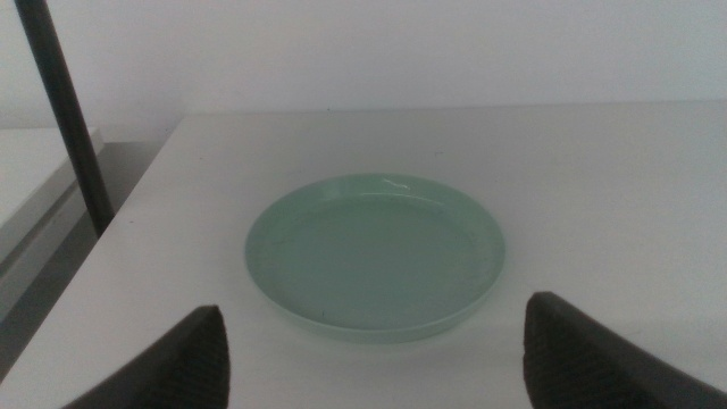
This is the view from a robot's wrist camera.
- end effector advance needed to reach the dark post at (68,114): 291 millimetres
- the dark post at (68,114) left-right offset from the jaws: left 227 millimetres
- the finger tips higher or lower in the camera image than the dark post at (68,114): lower
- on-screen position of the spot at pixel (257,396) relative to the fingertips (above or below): below
